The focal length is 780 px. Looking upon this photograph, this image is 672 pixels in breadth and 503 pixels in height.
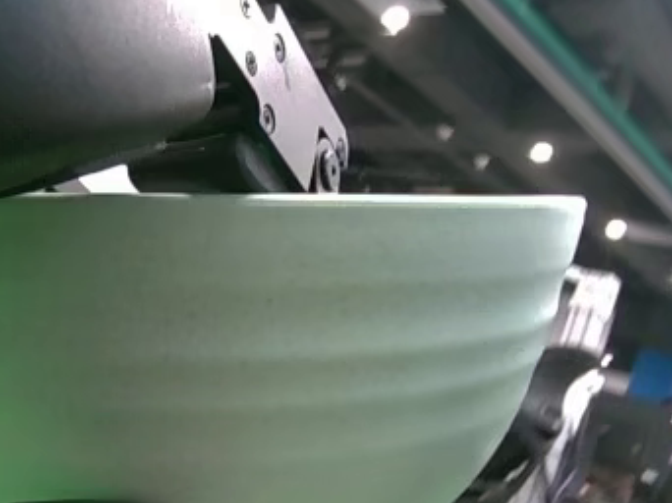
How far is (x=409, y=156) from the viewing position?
574.0 centimetres

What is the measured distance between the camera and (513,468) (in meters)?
2.020

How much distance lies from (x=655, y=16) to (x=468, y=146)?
1500 millimetres

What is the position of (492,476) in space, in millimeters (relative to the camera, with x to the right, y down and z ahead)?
(404, 585, 2016)

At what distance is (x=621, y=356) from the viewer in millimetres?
6227

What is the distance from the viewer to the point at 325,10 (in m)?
4.238

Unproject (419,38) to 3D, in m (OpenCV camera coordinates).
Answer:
(0.442, -1.157, 4.447)

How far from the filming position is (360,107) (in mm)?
5221

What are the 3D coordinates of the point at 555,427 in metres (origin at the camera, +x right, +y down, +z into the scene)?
(0.559, 0.454, 2.025)

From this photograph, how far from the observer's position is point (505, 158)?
17.791ft

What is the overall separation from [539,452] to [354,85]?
11.110ft

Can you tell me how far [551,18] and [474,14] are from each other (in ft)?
1.550

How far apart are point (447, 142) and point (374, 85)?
756 mm

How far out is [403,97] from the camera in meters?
5.029

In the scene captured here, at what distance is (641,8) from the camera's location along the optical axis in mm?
4109

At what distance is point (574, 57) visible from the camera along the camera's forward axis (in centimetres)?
452.9
